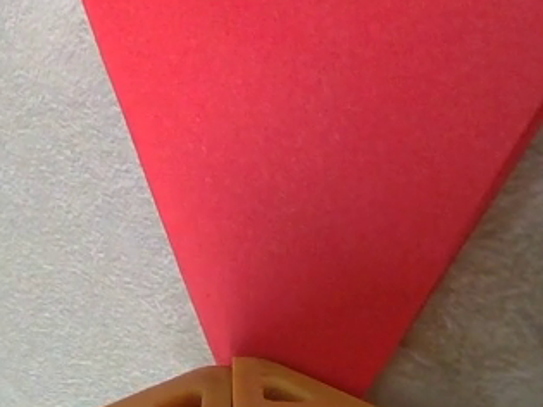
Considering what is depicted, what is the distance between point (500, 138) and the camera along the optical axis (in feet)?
0.214

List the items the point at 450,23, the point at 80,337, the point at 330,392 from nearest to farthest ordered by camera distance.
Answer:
the point at 450,23 → the point at 330,392 → the point at 80,337

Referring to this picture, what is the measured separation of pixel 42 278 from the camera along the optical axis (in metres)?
0.117

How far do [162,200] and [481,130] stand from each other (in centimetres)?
4.5

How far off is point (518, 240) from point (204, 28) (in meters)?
0.042

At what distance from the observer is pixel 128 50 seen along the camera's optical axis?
0.285 feet

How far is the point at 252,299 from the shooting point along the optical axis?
89mm

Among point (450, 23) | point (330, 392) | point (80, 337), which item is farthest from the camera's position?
point (80, 337)

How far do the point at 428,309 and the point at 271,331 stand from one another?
0.87 inches

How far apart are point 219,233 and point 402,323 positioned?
0.084 ft

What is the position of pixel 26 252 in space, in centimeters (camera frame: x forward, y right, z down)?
(11.7, -4.3, 0.9)

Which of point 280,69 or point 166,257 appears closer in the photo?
point 280,69

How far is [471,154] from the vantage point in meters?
0.067

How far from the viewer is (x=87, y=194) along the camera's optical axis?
103mm

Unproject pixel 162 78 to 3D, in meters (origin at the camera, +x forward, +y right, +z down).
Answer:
(0.085, -0.014, -0.016)

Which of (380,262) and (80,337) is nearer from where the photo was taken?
(380,262)

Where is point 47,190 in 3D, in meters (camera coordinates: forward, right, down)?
(0.108, -0.036, -0.002)

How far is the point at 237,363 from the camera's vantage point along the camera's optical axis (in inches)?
3.58

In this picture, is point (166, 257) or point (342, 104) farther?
point (166, 257)

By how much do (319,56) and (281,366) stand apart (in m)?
0.042

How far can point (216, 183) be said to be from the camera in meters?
0.086

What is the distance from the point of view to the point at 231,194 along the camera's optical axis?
0.085m

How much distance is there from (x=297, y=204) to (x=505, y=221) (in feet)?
0.077
